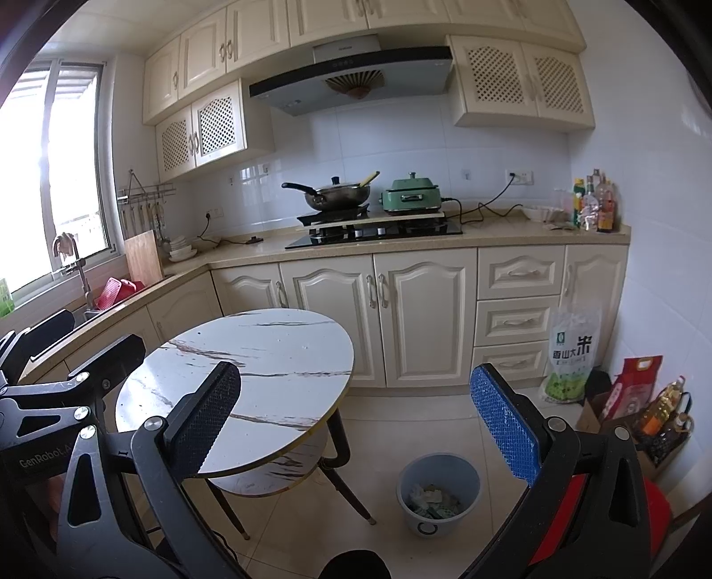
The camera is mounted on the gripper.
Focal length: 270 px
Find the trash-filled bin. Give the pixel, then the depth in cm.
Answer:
(438, 492), 69.0 cm
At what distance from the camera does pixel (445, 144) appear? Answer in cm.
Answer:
Approximately 133.9 cm.
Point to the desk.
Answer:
(267, 356)
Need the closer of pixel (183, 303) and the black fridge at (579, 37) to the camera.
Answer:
I can't answer that: there isn't a black fridge in the photo.
